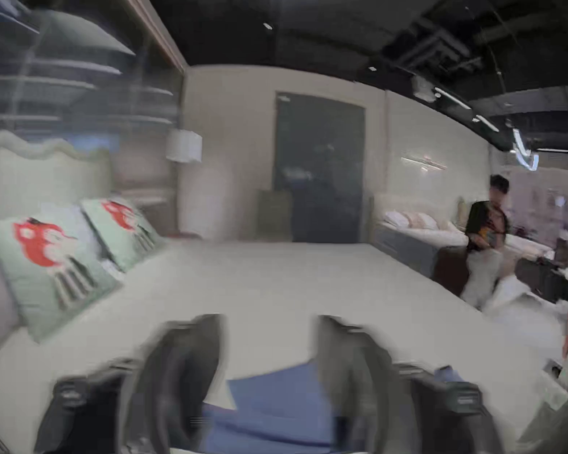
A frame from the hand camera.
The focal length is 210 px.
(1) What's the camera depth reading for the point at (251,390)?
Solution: Approximately 0.31 m
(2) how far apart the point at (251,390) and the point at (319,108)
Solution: Approximately 3.26 m
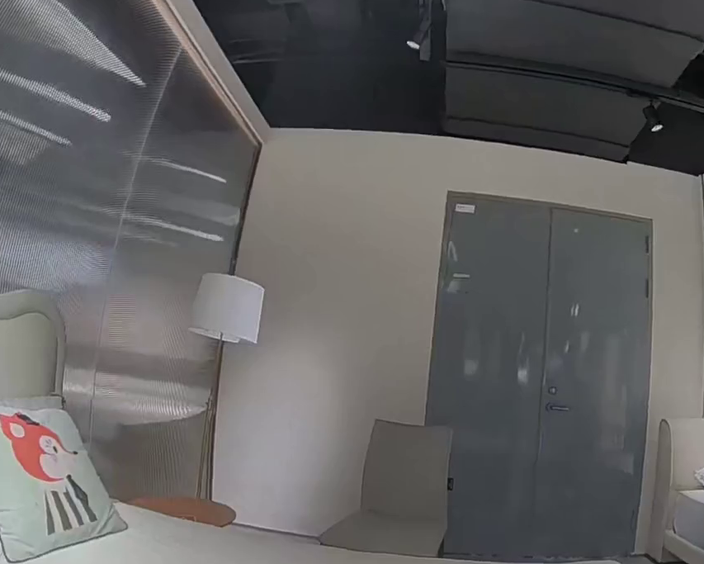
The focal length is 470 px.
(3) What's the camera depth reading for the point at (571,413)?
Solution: Approximately 2.58 m
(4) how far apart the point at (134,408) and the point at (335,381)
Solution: Approximately 1.23 m
